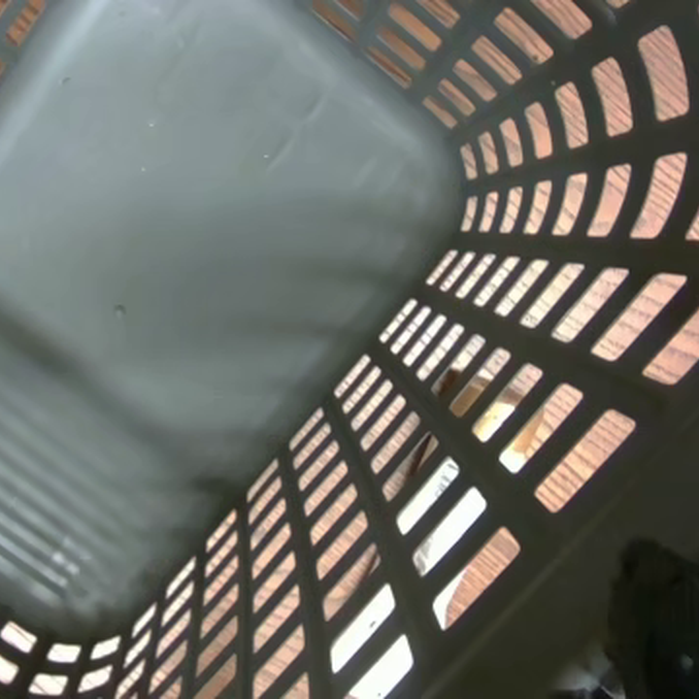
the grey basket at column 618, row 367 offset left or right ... Right by 9 cm
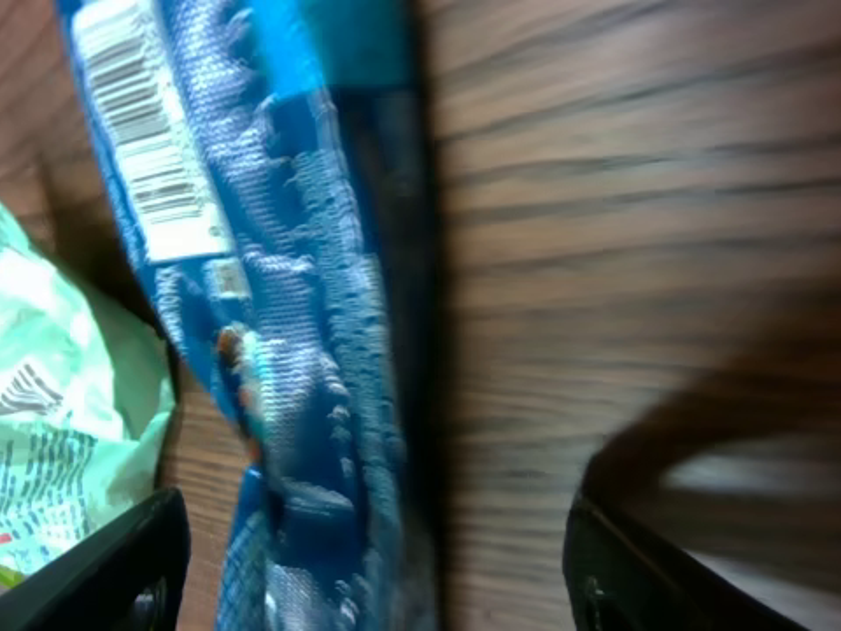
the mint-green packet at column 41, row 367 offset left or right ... Left by 7 cm
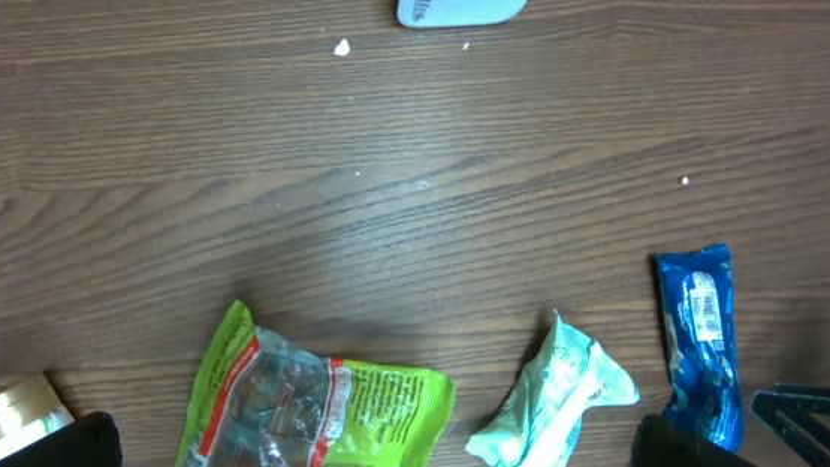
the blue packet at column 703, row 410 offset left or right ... Right by 24 cm
